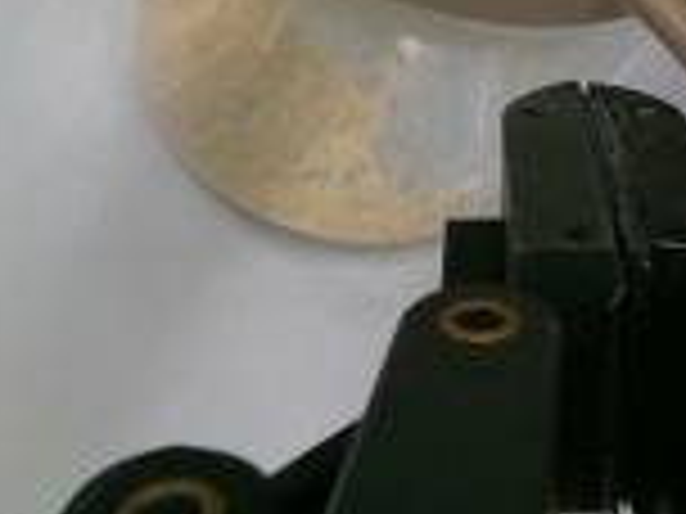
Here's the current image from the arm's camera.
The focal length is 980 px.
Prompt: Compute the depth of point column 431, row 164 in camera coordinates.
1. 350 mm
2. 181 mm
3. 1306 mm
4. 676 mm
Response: 2

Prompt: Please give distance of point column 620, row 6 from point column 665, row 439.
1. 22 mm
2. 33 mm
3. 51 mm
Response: 3

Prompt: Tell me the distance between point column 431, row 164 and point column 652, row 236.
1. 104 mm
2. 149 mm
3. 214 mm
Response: 1

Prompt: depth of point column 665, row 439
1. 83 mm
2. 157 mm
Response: 1

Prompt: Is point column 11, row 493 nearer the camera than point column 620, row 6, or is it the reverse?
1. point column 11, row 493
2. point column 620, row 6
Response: 2

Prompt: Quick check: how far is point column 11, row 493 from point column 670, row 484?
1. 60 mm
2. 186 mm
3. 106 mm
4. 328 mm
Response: 3

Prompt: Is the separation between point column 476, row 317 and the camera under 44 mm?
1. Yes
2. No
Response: 2

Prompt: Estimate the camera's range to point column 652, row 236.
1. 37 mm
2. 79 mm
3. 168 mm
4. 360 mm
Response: 2

